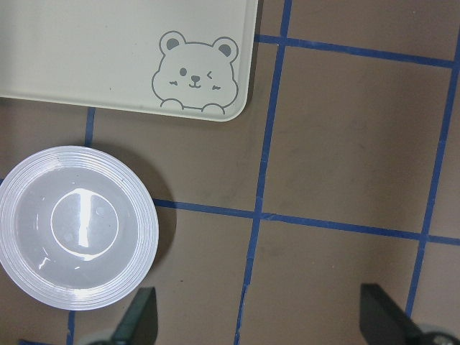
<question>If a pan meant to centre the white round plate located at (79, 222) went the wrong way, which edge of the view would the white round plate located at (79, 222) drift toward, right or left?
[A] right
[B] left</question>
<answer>[B]</answer>
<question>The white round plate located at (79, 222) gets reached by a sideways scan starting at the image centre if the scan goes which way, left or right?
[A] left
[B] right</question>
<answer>[A]</answer>
